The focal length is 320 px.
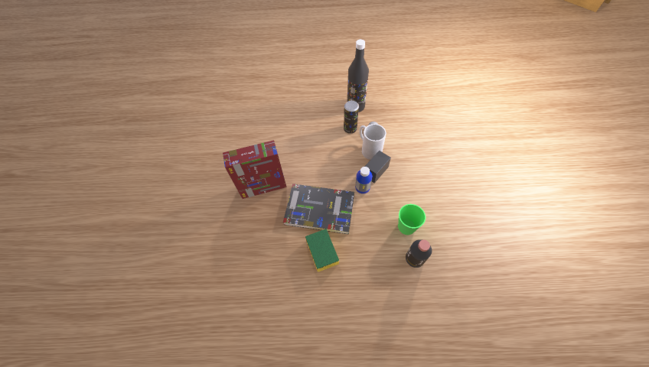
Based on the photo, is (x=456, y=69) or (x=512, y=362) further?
(x=456, y=69)

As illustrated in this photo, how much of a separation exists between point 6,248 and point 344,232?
112.6 centimetres

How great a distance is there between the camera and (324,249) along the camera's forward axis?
0.989 m

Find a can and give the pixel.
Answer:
[350, 117]

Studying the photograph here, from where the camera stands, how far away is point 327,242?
3.282ft

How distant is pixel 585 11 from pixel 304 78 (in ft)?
4.819

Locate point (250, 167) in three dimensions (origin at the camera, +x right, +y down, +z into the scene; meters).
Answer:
(-0.229, -0.049, 0.993)

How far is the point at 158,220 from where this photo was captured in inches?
43.37

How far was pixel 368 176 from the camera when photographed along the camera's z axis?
105.5 centimetres

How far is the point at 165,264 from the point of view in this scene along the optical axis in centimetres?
102.4

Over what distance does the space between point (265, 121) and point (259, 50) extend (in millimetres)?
448

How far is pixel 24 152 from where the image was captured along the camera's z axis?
1.271 meters

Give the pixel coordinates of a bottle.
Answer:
(419, 253)

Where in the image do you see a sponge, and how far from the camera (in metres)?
(322, 250), 0.988 metres

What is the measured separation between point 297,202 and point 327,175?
162 millimetres

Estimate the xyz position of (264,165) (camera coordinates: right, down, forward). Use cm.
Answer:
(-18.8, -5.6, 100.3)

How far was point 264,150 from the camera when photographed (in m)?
0.982

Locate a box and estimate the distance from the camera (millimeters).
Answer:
(255, 169), 1006 millimeters

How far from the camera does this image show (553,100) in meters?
1.319

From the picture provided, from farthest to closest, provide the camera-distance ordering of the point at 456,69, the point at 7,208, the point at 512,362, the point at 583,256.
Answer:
the point at 456,69
the point at 7,208
the point at 583,256
the point at 512,362

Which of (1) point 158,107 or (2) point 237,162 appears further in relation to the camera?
(1) point 158,107
